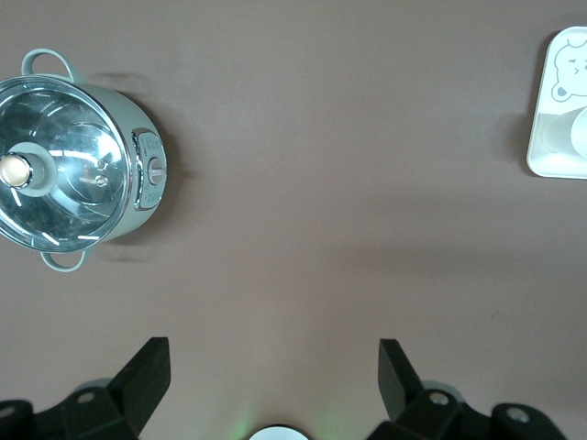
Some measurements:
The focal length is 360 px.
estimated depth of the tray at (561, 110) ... 0.552 m
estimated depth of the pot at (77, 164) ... 0.539 m
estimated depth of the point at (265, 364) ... 0.676 m
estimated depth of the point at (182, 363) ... 0.686 m
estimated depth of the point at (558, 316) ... 0.623 m
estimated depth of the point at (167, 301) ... 0.661 m
